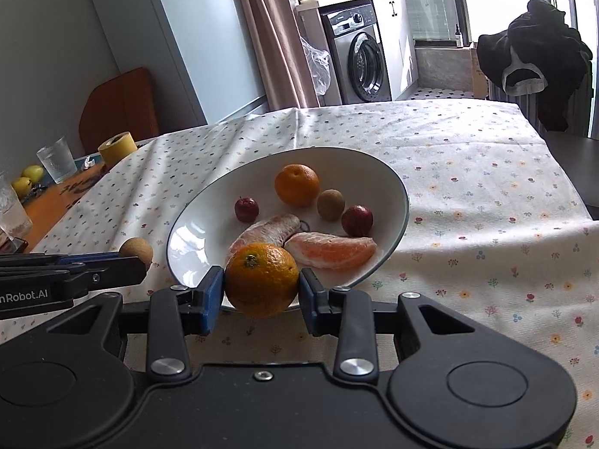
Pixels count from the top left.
Question: Is it false that the yellow tape roll at pixel column 113, row 150 is closer to the camera than the small orange at pixel column 297, row 187?
Answer: yes

Question: Copying the photo's arrangement of the large orange at pixel column 262, row 274 and the yellow tape roll at pixel column 113, row 150 onto a shelf, which side would the yellow tape roll at pixel column 113, row 150 occupy, right or left?
Answer: left

Question: Applying a synthetic depth-of-field filter focused right near the lens, which would lose more detail, the yellow tape roll at pixel column 113, row 150 or the red fruit at pixel column 357, row 218?
Answer: the yellow tape roll

Question: If the red fruit at pixel column 357, row 218 tows the yellow tape roll at pixel column 113, row 150 behind it, which way is the pair heading in the image, right or left?
Answer: right

Question: Trimming the picture strip by strip from its top, does the red fruit at pixel column 357, row 218 survive longer than the yellow tape roll at pixel column 113, row 150?
Answer: yes

